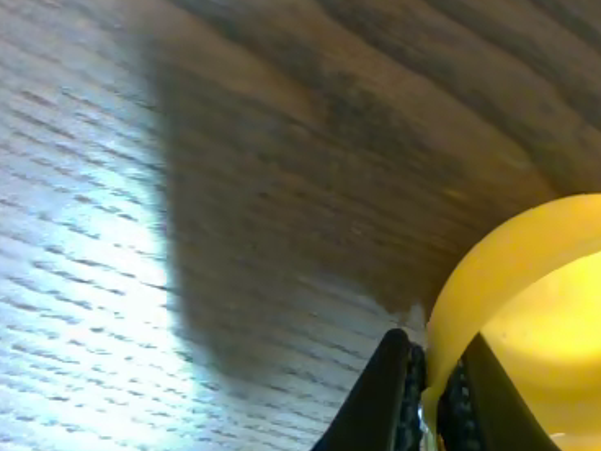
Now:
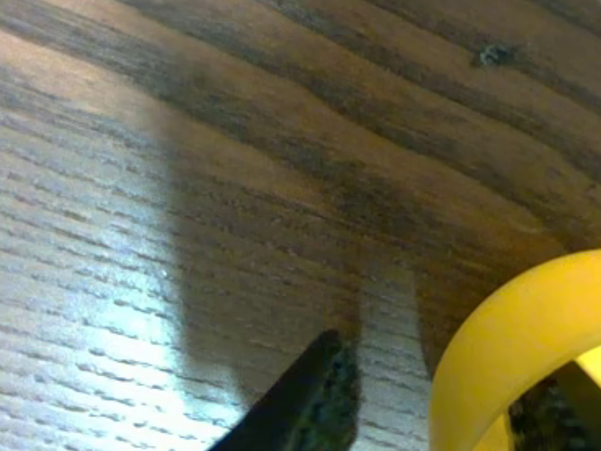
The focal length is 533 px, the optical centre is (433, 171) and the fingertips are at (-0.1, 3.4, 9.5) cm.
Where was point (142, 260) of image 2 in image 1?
[109, 155]
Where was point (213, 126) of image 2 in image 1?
[196, 17]
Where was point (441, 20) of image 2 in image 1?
out of view
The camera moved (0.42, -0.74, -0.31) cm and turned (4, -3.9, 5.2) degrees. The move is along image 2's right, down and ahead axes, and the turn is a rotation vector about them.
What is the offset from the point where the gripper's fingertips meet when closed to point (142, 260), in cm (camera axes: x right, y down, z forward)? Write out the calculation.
In image 1: (109, 155)
Lens distortion: small
With the camera's turn undone = (109, 155) rotated by (-4, 3.9, -5.2) degrees = (158, 219)
Disparity in y = 219 - 260 = -41 px
Pixels from centre = 219 - 171 = 48 px
Depth = (focal length × move down - pixels from centre × move ahead) / disparity = (533 × (-0.74) - 48 × (-0.31)) / (-41) = (-394.42 - (-14.88)) / (-41) = -379.54 / (-41) = 9.3 cm
Right of the camera = (x - centre x) × depth / focal length = (142 - 433) × 9.3 / 533 = -5.1 cm
Down from the camera = (y - centre y) × depth / focal length = (260 - 171) × 9.3 / 533 = 1.6 cm
Offset = (right, down, depth) - fingertips = (-5.1, 1.6, 9.3) - (-0.1, 3.4, 9.5) = (-5.0, -1.8, -0.2) cm
If I closed now, would that point be between the fingertips? no
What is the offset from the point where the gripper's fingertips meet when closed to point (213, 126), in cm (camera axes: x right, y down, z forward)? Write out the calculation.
In image 1: (196, 17)
Lens distortion: small
With the camera's turn undone = (196, 17) rotated by (-4, 3.9, -5.2) degrees = (231, 80)
Disparity in y = 80 - 126 = -46 px
Pixels from centre = 80 - 171 = -91 px
Depth = (focal length × move down - pixels from centre × move ahead) / disparity = (533 × (-0.74) - (-91) × (-0.31)) / (-46) = (-394.42 - 28.21) / (-46) = -422.63 / (-46) = 9.2 cm
Right of the camera = (x - centre x) × depth / focal length = (213 - 433) × 9.2 / 533 = -3.8 cm
Down from the camera = (y - centre y) × depth / focal length = (126 - 171) × 9.2 / 533 = -0.8 cm
Offset = (right, down, depth) - fingertips = (-3.8, -0.8, 9.2) - (-0.1, 3.4, 9.5) = (-3.7, -4.2, -0.3) cm
If I closed now, would that point be between the fingertips? no
